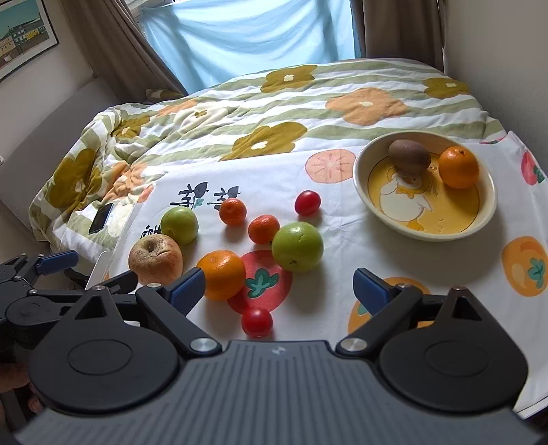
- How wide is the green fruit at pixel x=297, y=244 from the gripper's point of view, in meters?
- 0.053 meters
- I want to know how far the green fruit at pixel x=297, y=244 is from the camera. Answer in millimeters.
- 251 millimeters
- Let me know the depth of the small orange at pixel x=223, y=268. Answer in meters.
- 0.257 meters
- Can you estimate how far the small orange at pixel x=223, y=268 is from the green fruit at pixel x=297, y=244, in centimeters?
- 8.1 centimeters
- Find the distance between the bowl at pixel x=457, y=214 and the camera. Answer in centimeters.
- 26.1 centimeters
